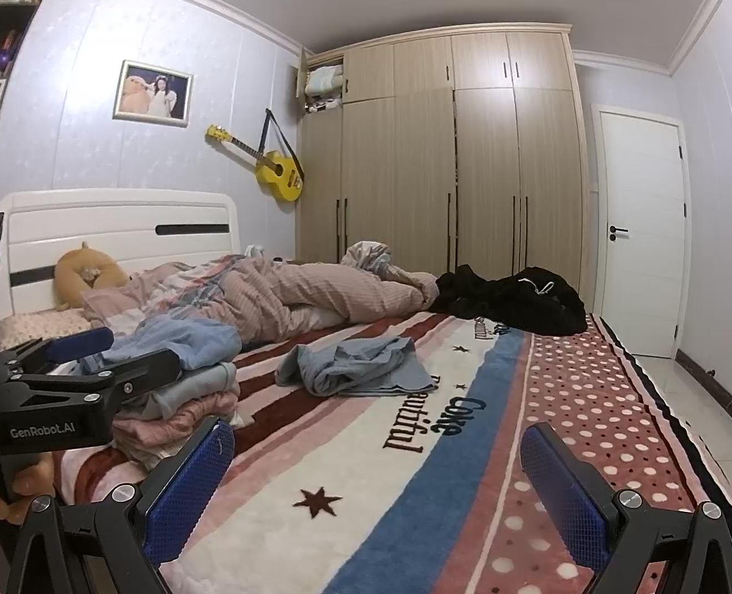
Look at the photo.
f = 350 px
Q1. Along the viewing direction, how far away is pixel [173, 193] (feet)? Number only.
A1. 5.3

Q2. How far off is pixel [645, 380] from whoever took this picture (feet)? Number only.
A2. 1.9

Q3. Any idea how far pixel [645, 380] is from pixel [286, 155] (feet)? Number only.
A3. 8.7

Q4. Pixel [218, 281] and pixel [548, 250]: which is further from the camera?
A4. pixel [548, 250]

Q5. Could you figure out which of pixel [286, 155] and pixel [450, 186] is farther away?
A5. pixel [286, 155]

